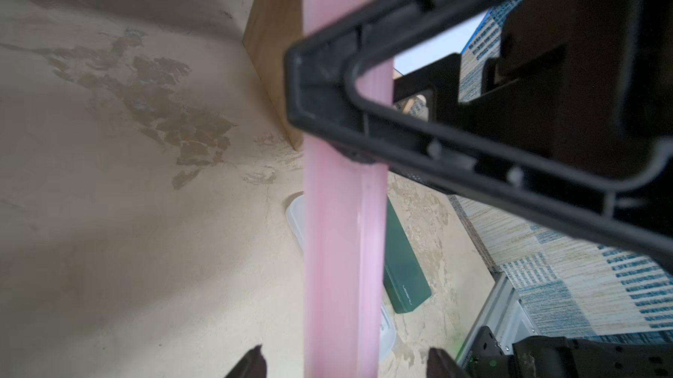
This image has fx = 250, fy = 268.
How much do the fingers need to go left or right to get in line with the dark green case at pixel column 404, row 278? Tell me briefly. 8.3 cm right, approximately.
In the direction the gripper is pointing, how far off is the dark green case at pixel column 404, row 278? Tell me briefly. Approx. 23.8 cm.
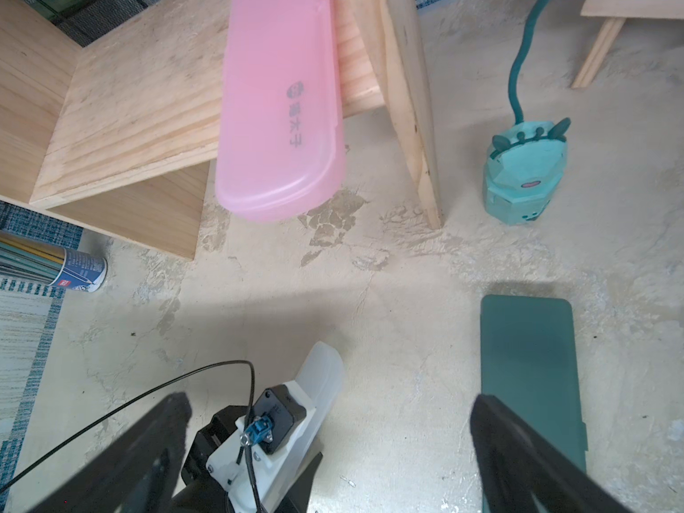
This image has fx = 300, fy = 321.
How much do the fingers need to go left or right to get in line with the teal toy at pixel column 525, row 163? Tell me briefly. 15.5 cm right, approximately.
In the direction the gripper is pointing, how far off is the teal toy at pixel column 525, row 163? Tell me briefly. Approx. 17.9 cm.
